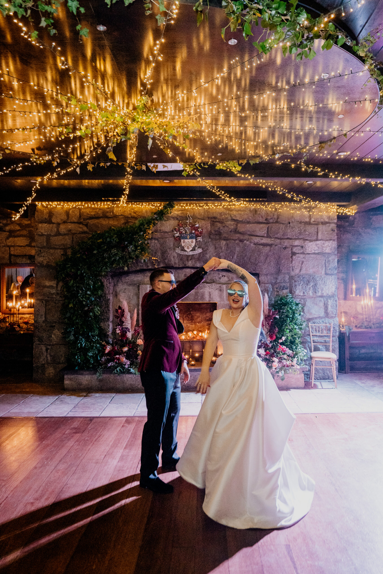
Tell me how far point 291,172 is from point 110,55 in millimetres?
3066

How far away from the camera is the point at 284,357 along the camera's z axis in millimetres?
5629

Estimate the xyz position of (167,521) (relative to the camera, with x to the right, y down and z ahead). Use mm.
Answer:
(-163, 1596, 2430)

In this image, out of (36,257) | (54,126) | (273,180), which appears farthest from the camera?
(36,257)

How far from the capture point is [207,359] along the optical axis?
281 cm

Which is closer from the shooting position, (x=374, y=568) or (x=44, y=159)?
(x=374, y=568)

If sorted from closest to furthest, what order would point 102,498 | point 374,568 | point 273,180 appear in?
1. point 374,568
2. point 102,498
3. point 273,180

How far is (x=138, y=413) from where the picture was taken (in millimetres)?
4527

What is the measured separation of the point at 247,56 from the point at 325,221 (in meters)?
4.46

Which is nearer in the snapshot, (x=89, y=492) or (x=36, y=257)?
(x=89, y=492)

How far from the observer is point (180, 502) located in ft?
8.72

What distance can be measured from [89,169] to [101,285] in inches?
85.9

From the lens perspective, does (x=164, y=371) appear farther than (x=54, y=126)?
No

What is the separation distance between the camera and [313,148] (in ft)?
13.5

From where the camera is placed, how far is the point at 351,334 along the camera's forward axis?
22.1 ft

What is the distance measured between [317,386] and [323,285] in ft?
5.70

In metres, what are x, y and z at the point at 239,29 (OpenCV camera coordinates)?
(0.28, -1.50, 2.08)

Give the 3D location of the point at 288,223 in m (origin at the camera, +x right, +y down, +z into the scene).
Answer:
(1.70, -1.10, 6.25)

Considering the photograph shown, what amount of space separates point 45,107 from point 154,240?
3200 mm

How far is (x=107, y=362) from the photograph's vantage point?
563 centimetres

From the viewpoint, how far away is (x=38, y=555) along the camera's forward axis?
212 centimetres

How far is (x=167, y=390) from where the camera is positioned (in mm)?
2838

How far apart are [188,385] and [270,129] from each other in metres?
3.79
